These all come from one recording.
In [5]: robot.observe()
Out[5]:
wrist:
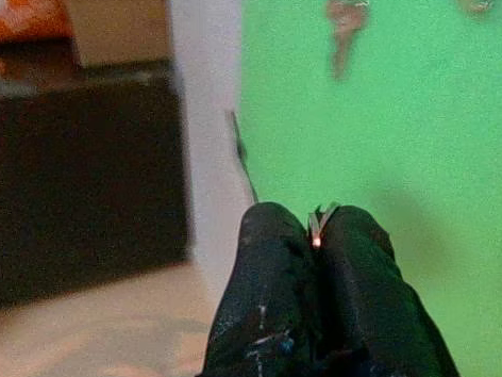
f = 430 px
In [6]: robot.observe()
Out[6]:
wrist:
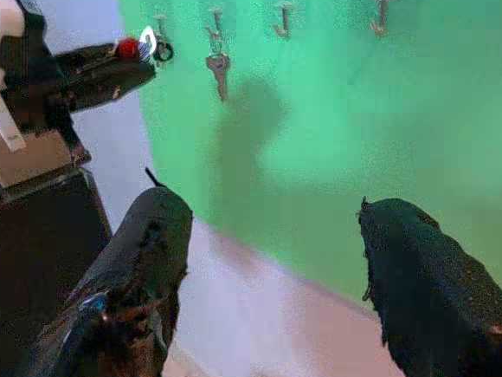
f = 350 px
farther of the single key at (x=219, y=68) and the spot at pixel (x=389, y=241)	The single key at (x=219, y=68).
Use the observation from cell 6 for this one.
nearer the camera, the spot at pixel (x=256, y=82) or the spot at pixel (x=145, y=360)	The spot at pixel (x=145, y=360).
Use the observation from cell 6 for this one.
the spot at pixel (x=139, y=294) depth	6.3 centimetres.
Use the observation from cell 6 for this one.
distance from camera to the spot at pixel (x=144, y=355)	6.7 centimetres.
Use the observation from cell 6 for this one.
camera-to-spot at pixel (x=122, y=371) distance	6.2 centimetres.
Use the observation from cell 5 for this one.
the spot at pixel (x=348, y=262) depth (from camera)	7.2 centimetres.
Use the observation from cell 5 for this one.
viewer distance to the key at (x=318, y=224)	9.5 centimetres.
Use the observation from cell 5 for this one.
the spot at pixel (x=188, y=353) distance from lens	85.5 centimetres.
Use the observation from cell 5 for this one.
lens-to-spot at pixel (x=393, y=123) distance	22.4 centimetres.
